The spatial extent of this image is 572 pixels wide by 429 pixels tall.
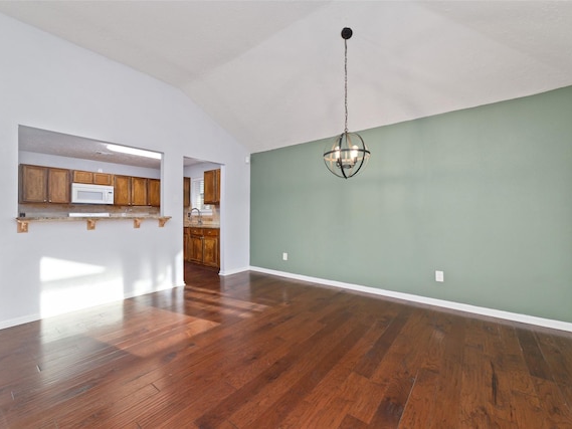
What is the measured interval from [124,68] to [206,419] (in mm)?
4100

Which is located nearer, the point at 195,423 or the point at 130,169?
the point at 195,423

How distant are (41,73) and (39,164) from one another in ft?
11.1

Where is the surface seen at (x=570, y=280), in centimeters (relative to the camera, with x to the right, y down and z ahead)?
(291, 68, 268)

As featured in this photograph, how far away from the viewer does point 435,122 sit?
135 inches

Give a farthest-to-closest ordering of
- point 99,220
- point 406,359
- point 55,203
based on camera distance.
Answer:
1. point 55,203
2. point 99,220
3. point 406,359

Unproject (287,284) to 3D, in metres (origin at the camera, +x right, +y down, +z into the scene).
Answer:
(0.01, 1.18, 4.34)

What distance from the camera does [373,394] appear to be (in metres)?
1.72

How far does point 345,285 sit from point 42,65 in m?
4.77

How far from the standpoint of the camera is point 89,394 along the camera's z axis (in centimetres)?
169

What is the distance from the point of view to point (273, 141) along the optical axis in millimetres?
4873

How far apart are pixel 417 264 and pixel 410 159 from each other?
4.75 ft

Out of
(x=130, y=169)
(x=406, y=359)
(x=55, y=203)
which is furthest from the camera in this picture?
(x=130, y=169)

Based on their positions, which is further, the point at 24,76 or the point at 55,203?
the point at 55,203

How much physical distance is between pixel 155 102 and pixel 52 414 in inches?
145

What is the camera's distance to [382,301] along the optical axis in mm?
3520

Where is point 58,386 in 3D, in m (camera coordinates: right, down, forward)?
(-1.55, 1.17, 1.76)

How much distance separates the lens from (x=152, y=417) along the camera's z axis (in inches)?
59.2

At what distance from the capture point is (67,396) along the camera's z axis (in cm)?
167

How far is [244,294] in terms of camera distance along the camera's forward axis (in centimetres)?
378

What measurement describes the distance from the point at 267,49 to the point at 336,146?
1.51 m

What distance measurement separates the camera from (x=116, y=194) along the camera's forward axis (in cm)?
600

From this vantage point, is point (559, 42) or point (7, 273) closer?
point (559, 42)
